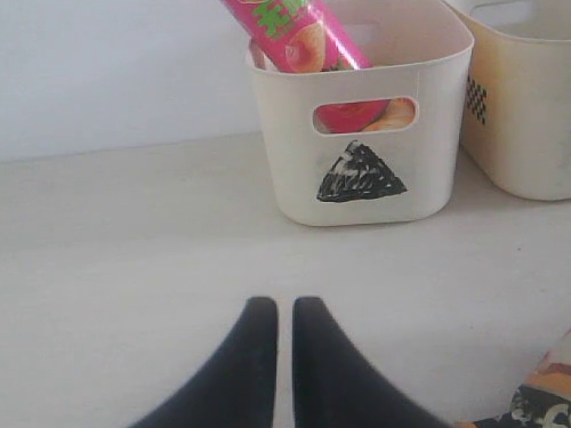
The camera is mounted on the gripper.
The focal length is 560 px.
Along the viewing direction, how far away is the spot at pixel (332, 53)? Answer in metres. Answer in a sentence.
The distance between the lens and the spot at pixel (332, 53) is 0.475 meters.
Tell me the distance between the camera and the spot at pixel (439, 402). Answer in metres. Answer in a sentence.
By my estimate, the spot at pixel (439, 402) is 0.325 meters from the camera.
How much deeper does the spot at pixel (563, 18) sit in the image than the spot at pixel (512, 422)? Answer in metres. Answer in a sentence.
The range offset of the spot at pixel (563, 18) beyond the spot at pixel (512, 422) is 0.313 meters.
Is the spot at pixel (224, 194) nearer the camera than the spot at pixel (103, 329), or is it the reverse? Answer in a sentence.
Between the spot at pixel (224, 194) and the spot at pixel (103, 329), the lens is nearest to the spot at pixel (103, 329).
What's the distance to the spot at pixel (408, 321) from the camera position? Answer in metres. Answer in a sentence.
The depth of the spot at pixel (408, 321) is 0.381 meters.
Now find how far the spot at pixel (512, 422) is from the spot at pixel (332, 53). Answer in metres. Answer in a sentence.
As the crow flies, the spot at pixel (332, 53) to the spot at pixel (512, 422) is 0.316 meters.
